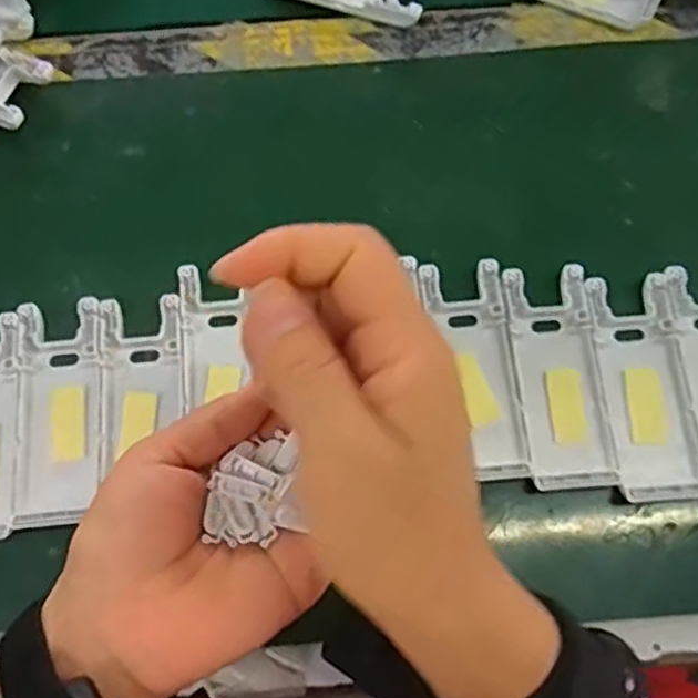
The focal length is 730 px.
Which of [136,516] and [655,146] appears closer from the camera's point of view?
[136,516]

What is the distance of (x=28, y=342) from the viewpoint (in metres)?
0.350

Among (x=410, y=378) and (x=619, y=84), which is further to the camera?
(x=619, y=84)

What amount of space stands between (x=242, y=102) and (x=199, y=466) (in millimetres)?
221

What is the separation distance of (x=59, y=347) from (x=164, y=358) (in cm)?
5.2

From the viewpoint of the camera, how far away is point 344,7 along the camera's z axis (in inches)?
16.55

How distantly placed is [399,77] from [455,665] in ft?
1.026

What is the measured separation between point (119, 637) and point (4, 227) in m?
0.243

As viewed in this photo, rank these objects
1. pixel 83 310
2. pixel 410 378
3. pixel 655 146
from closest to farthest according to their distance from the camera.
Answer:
pixel 410 378
pixel 83 310
pixel 655 146

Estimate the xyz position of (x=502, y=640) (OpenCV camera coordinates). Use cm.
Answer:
(4.4, 8.4, 21.2)

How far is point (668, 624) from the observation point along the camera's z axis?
1.070ft

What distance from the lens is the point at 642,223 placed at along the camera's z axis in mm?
376

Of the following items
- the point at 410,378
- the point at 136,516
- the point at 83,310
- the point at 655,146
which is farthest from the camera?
the point at 655,146

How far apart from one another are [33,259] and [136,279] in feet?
0.190

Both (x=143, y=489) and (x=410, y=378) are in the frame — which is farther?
(x=143, y=489)

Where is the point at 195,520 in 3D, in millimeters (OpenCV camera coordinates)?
(-55, 62, 264)

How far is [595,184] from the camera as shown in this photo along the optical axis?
0.383 meters

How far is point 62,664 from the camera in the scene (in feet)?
0.779

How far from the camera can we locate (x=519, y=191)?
1.261ft

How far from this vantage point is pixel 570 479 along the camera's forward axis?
12.91 inches

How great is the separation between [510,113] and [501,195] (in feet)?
0.169

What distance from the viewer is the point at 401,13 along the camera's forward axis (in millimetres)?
415

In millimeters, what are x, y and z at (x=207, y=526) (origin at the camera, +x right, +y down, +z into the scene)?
(-52, 65, 268)
